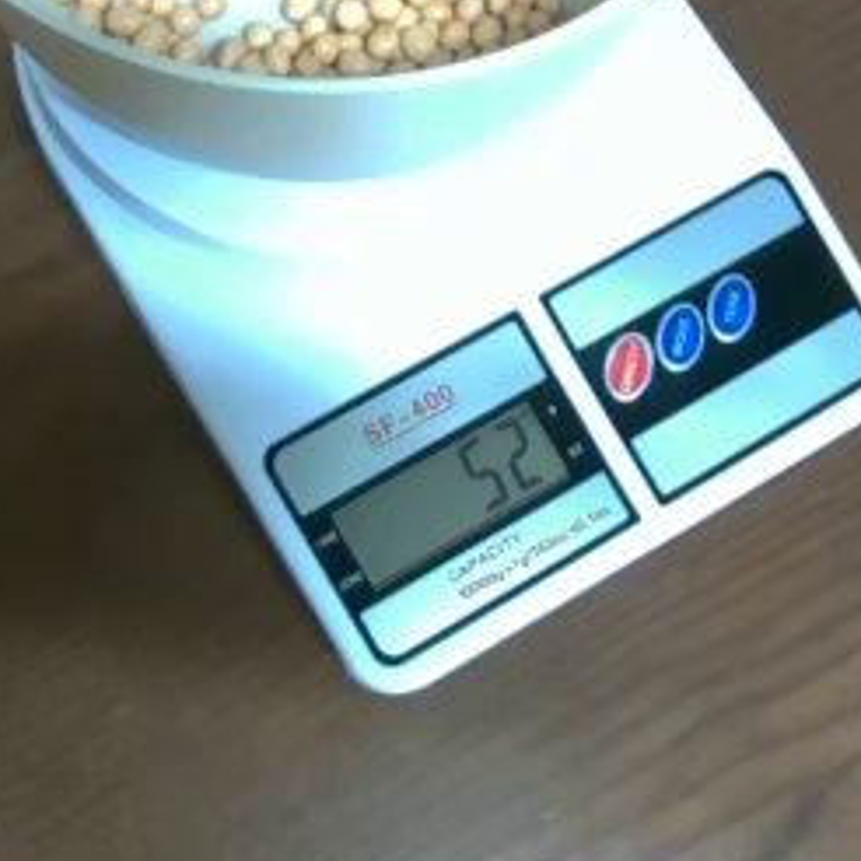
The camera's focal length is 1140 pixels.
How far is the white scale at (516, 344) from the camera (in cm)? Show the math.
Real size ≈ 15.1 cm
Edge pixels: (187, 391), (733, 69)
Apparent size = √((733 − 187)² + (391 − 69)²) = 634 px
Depth = focal length × real size / apparent size = 1140 × 15.1 / 634 = 27.2 cm
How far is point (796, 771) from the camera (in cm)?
26.2
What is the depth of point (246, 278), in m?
0.253
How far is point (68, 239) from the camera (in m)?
0.277
